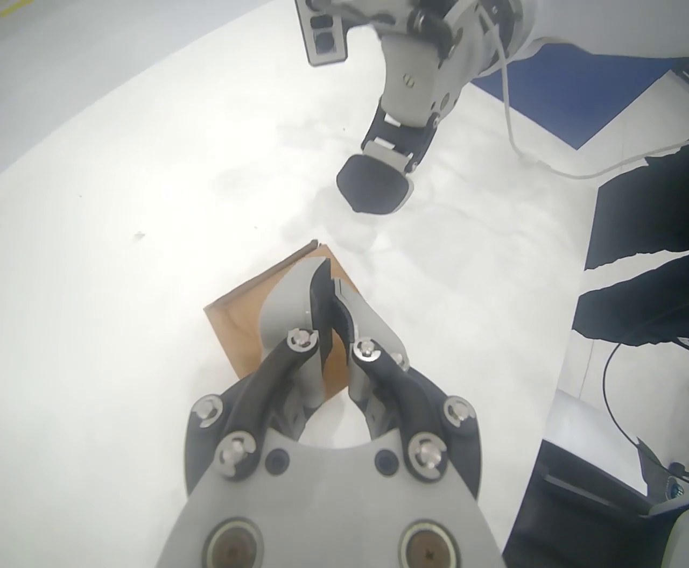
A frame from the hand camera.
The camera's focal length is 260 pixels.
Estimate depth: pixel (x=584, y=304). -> I'd say 78.1 cm.
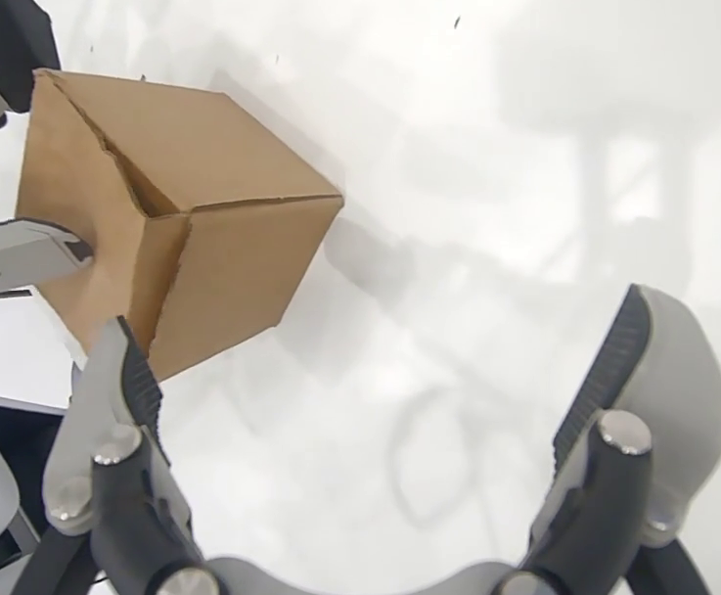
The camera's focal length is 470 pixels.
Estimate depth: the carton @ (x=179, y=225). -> I'd say 12.9 cm.
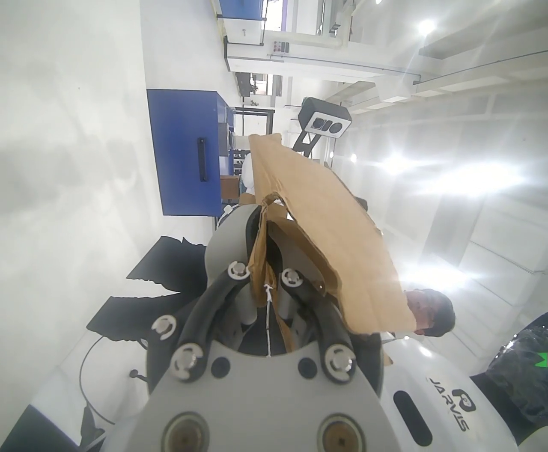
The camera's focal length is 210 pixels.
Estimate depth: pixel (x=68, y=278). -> I'd say 26.8 cm.
